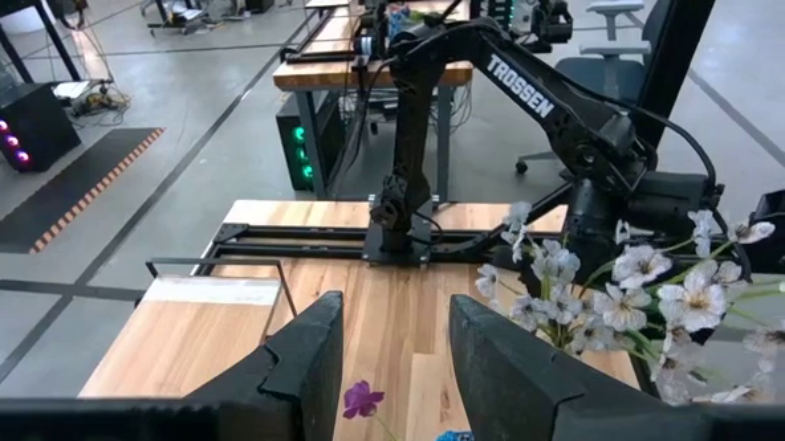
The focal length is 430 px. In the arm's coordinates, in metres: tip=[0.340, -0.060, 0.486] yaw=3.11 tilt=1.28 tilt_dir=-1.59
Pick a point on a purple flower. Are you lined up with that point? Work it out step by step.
Purple flower: pixel (362, 399)
Going straight down, the gripper lands: below the image
Offset right in the image ~ -0.029 m
Offset up in the image ~ 0.129 m
Image right, in the arm's axes = (cos(yaw), sin(yaw)) = (cos(3.11), sin(3.11)) = (-1.000, 0.032)
Image up, in the arm's axes = (-sin(yaw), cos(yaw)) = (-0.032, -1.000)
Move = offset right * image right + offset up * image up = -0.029 * (-1.000, 0.032) + 0.129 * (-0.032, -1.000) = (0.025, -0.130) m
Goal = tip + move = (0.340, -0.060) + (0.025, -0.130) = (0.365, -0.190) m
Length of the move = sqrt(0.025**2 + (-0.130)**2) = 0.132 m
Lined up (within 0.02 m)? 0.132 >= 0.02, so no
